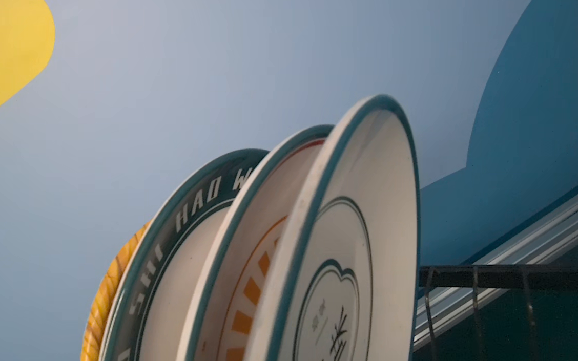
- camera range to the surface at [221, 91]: 0.318 m
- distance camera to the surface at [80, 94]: 0.277 m
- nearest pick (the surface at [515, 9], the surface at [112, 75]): the surface at [112, 75]
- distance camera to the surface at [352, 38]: 0.350 m
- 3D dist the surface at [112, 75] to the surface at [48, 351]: 0.272 m
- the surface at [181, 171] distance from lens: 0.320 m
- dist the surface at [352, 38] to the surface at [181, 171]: 0.199 m
